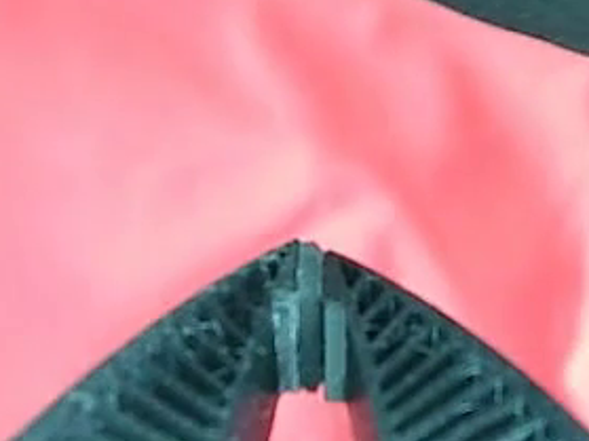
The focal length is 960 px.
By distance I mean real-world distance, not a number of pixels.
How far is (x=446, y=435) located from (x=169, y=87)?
0.445 feet

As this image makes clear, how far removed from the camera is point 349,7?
21.0 centimetres

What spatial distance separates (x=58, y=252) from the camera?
0.221 meters

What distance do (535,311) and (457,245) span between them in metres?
0.023

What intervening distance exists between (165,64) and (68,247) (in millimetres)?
47

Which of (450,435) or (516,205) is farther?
(516,205)

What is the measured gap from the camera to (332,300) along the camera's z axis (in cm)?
11.7

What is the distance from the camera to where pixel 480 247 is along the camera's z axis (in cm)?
21.8

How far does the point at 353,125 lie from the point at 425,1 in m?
0.032

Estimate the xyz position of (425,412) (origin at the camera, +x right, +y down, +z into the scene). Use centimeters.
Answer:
(1.3, 1.9, 10.0)

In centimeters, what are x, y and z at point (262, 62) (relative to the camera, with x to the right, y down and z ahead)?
(-0.7, -3.5, 21.3)

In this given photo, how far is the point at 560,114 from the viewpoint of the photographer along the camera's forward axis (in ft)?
0.692

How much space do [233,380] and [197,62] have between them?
4.67 inches

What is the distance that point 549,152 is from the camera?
212 millimetres

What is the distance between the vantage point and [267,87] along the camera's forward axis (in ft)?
0.702

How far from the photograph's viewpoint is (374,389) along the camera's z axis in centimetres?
10.4

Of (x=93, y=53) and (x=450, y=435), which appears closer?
(x=450, y=435)

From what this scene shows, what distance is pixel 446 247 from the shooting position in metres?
0.218

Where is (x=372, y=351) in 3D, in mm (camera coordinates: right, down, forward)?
(9, 15, 110)

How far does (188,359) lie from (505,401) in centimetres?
3.4
